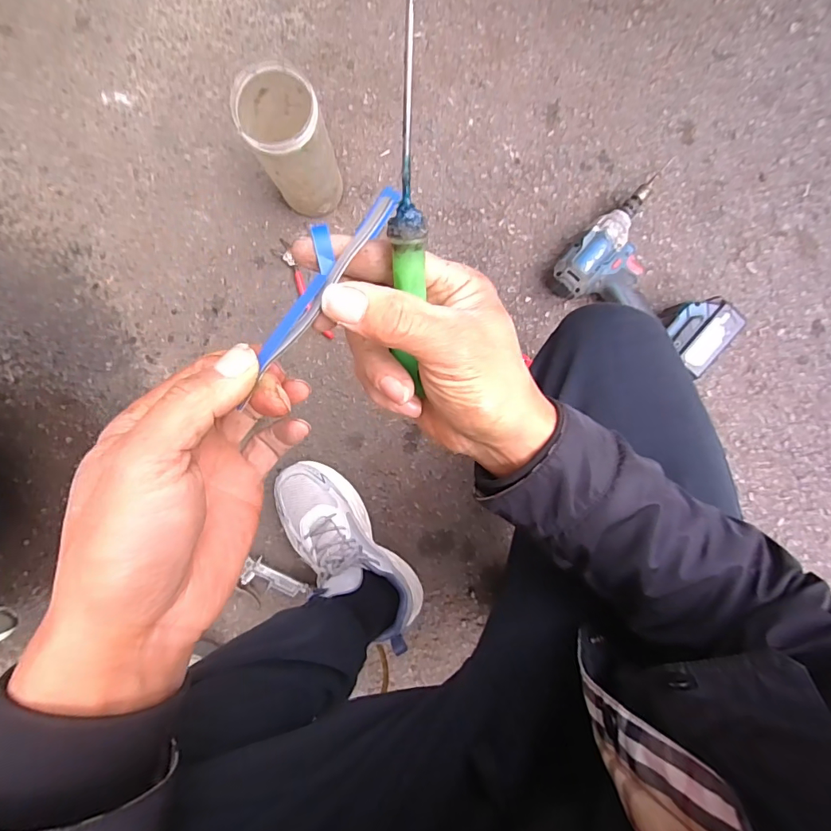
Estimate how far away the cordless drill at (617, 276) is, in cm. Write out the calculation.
Endpoints: (598, 215), (728, 346)
Real size ≈ 25.3 cm
Size in the image = sqrt((728 - 598)^2 + (346 - 215)^2) = 185 px
Focal length ≈ 450 px
Distance = focal length * real size / size in the image = 450 * 25.3 / 185 = 61.5 cm
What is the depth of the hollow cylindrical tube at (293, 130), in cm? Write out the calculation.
Endpoints: (260, 62), (312, 218)
Real size ≈ 19.6 cm
Size in the image = sqrt((312 - 260)^2 + (218 - 62)^2) = 164 px
Distance = focal length * real size / size in the image = 450 * 19.6 / 164 = 53.8 cm
